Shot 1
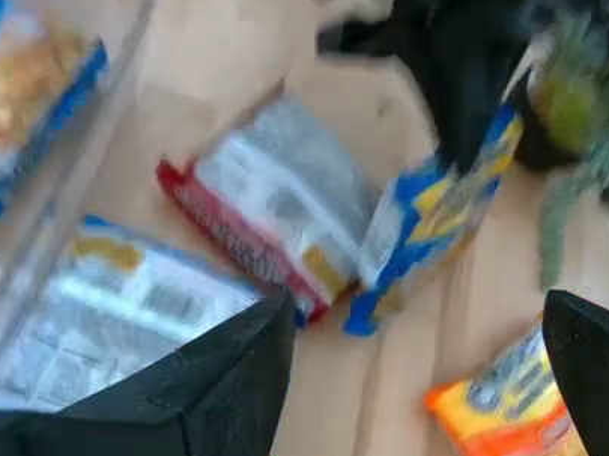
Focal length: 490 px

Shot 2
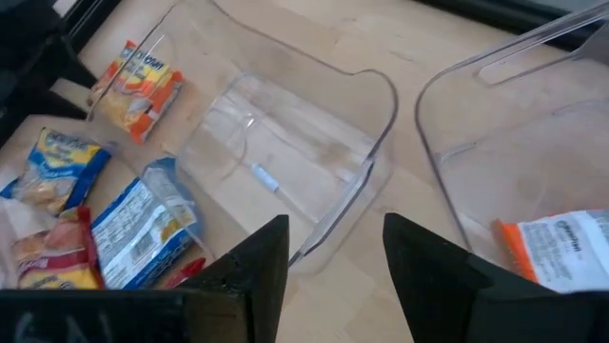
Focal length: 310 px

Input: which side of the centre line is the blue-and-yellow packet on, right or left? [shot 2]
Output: left
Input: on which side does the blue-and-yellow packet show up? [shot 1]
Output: right
